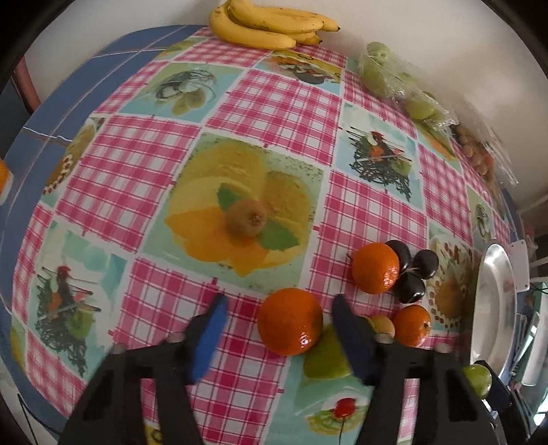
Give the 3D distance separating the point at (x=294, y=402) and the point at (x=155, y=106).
296 mm.
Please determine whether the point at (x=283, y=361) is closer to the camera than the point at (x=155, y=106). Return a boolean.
True
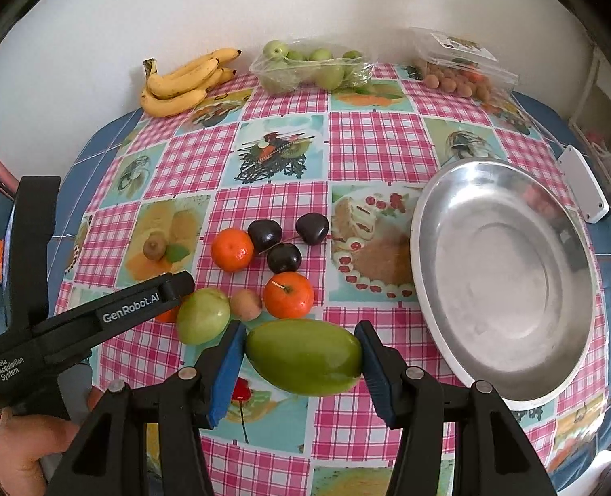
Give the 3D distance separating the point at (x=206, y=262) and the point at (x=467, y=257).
239 mm.
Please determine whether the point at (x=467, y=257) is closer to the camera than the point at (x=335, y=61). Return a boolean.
True
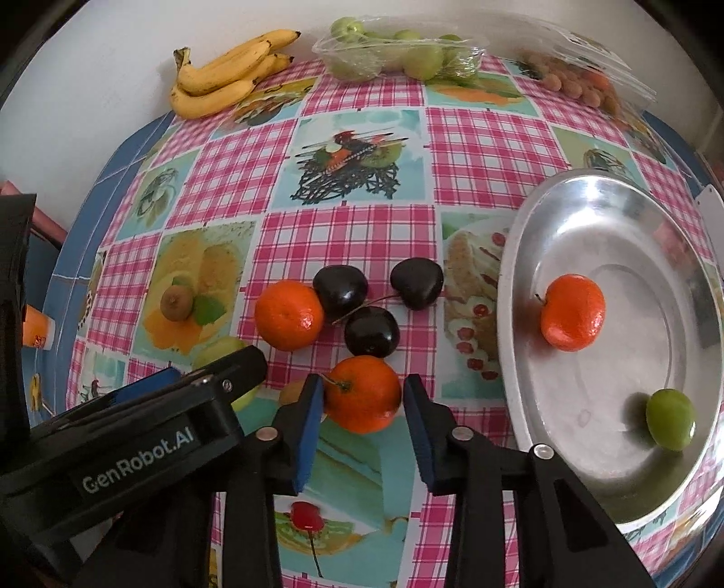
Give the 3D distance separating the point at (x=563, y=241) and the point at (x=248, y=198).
234 mm.
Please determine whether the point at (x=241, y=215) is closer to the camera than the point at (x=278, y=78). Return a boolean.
True
